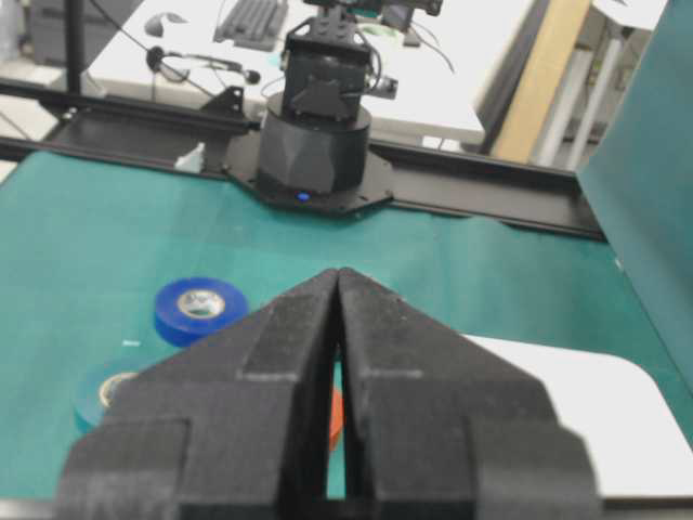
- camera range to the surface at <652, 400>: 59 cm
- the surface at <454, 129> camera distance: 114 cm
- distance from camera to the surface at <67, 356>: 52 cm
- the surface at <682, 411> camera distance: 62 cm
- further back: the surface at <648, 307> or the surface at <56, 446>: the surface at <648, 307>
- the surface at <682, 411> to the surface at <648, 307> straight line: 14 cm
